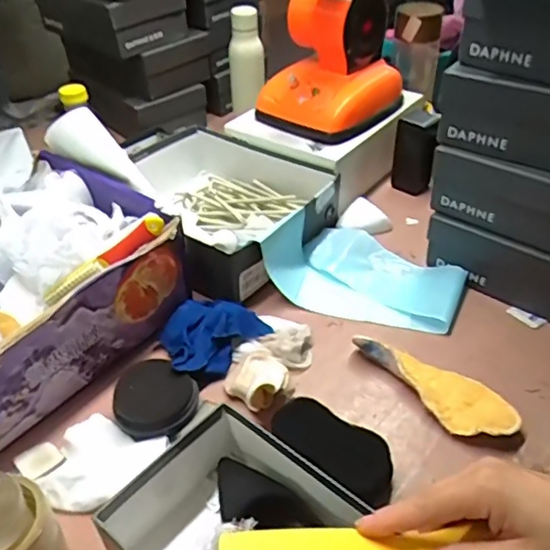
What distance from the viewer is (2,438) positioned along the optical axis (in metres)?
0.61

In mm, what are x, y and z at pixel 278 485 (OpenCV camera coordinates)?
(3, 196, 550)

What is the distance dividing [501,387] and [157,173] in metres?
0.64

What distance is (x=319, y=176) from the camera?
89.2 cm

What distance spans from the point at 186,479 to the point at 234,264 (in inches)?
10.90

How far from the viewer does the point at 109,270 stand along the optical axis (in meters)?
0.64

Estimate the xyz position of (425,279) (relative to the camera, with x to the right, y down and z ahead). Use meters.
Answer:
(0.209, 0.006, 0.818)

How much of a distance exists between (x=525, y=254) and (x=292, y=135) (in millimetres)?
389

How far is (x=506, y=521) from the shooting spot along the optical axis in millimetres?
335

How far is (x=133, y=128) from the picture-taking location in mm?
1119

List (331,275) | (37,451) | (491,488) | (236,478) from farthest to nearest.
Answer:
(331,275)
(37,451)
(236,478)
(491,488)

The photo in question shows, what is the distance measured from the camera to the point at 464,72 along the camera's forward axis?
0.68 meters

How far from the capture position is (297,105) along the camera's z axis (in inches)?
35.81

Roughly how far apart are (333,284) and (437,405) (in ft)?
0.79

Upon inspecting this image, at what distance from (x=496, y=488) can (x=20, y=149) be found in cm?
69.3

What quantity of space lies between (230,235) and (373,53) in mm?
372

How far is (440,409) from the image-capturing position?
2.104 feet

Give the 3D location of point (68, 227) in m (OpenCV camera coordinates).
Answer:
(-0.256, -0.058, 0.724)

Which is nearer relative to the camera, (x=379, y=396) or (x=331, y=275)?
(x=379, y=396)

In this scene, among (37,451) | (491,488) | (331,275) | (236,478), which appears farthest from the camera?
(331,275)

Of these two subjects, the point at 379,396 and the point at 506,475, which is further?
the point at 379,396

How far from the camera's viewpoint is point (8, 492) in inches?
19.07

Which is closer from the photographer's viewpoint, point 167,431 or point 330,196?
point 167,431
